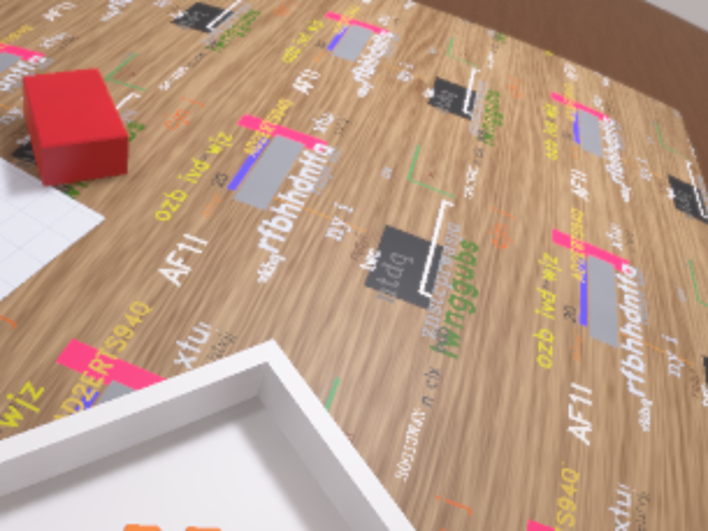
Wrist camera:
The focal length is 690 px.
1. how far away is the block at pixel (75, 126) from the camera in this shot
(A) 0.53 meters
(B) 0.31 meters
B
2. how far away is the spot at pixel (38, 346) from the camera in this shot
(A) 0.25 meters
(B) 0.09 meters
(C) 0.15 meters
A
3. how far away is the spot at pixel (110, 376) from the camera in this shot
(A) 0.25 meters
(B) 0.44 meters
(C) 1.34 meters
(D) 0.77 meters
A
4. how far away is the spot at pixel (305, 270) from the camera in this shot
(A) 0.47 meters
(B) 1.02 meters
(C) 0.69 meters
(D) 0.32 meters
D
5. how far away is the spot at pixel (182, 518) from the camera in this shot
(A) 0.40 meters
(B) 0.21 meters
B
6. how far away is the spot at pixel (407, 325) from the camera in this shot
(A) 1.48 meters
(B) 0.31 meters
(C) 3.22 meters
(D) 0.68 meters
B
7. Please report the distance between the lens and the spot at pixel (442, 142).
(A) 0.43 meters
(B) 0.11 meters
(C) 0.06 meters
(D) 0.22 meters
A
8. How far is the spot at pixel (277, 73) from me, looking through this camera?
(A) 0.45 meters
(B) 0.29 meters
A
